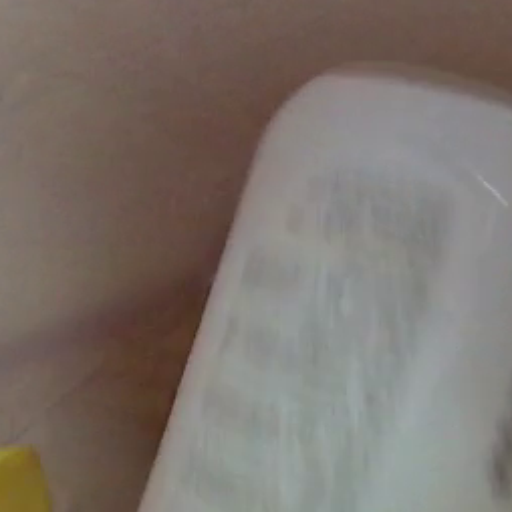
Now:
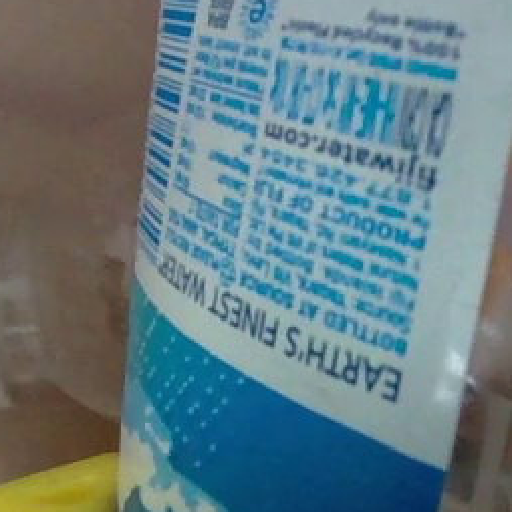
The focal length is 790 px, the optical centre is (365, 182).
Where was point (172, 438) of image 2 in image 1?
moved
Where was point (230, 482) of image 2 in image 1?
moved
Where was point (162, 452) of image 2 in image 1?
moved
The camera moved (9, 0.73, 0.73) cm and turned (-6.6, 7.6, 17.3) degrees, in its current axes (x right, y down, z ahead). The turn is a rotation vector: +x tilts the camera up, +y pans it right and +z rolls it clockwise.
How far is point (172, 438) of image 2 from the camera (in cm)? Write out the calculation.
In image 1: it moved, so can't triangulate
Depth ≈ 6.2 cm
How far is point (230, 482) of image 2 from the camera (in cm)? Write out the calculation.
In image 1: it moved, so can't triangulate
Depth ≈ 5.8 cm
